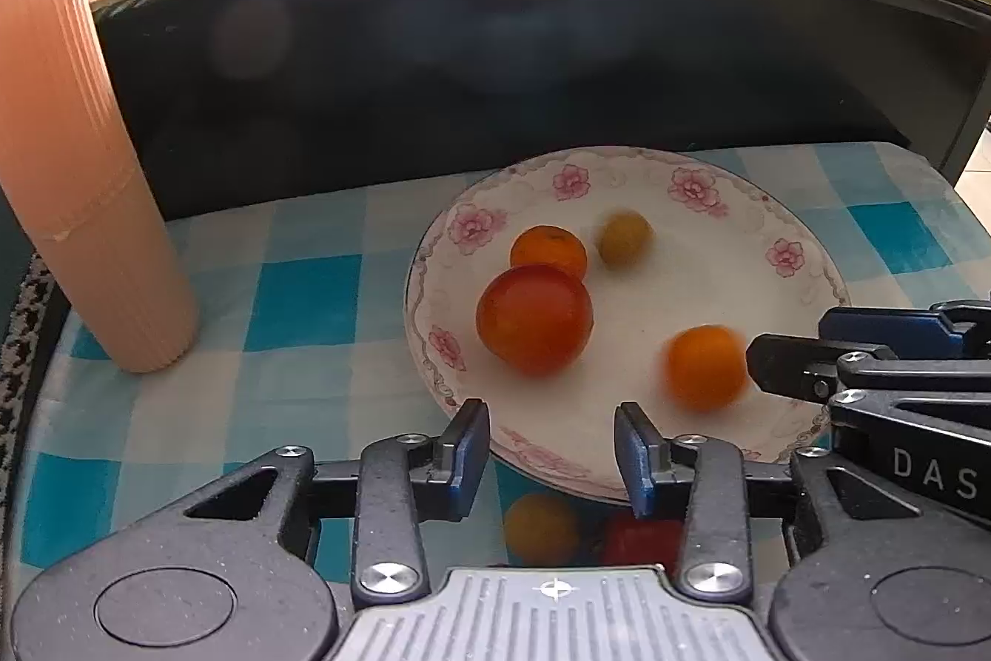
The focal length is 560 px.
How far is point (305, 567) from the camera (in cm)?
6.1
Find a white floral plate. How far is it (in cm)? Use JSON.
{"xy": [731, 260], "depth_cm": 25.9}
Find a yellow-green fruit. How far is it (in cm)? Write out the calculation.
Location: (624, 240)
Edge pixels: (602, 261), (645, 218)
Apparent size = √((645 − 602)² + (261 − 218)²) = 61 px
Real size ≈ 2.8 cm
Distance = focal length × real size ÷ apparent size = 560 × 2.8 ÷ 61 = 25.7 cm
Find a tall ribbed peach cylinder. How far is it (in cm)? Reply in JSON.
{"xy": [110, 237], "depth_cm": 16.3}
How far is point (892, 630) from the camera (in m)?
0.045
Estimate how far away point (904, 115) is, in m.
0.337
